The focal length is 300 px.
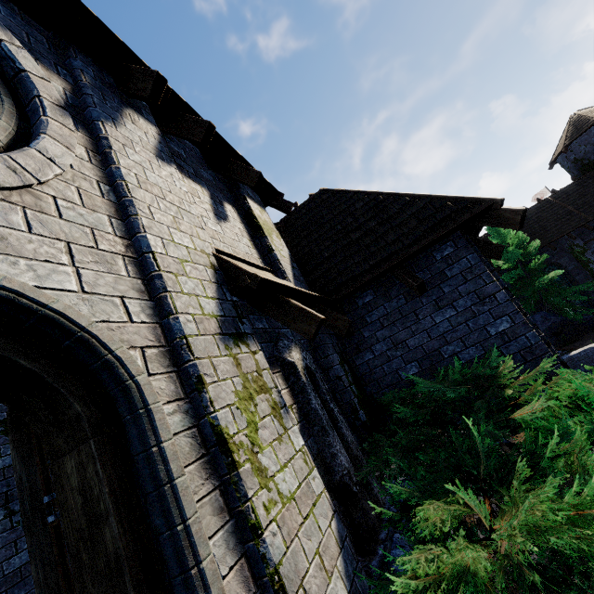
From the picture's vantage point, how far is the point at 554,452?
2.16 meters

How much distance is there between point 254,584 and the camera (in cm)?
165

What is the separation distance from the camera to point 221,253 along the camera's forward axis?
380 centimetres

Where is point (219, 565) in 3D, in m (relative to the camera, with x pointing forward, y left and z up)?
(1.54, 0.40, -1.39)

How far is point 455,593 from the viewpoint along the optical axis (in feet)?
5.61

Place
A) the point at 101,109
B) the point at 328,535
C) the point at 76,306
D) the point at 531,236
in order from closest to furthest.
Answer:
1. the point at 76,306
2. the point at 328,535
3. the point at 101,109
4. the point at 531,236

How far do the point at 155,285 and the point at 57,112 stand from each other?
1.63 metres

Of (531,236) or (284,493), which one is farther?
(531,236)

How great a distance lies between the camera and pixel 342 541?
92.1 inches

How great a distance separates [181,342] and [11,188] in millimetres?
1292

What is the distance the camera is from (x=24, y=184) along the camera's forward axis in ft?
5.73

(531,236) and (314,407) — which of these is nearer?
(314,407)

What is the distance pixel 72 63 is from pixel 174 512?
13.1 ft

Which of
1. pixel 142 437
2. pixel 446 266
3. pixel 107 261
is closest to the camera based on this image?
pixel 142 437

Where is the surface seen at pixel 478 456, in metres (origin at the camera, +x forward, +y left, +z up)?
(2.41, -1.47, -1.29)

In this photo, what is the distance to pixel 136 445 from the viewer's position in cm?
148

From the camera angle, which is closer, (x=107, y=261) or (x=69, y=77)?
(x=107, y=261)

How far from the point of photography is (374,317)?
553 centimetres

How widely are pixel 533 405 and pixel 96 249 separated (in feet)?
13.1

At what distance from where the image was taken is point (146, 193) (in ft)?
8.83

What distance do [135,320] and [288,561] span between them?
1.76 meters

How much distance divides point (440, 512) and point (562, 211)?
28.5 metres

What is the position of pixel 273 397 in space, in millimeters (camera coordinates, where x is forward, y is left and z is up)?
(2623, 209, -889)
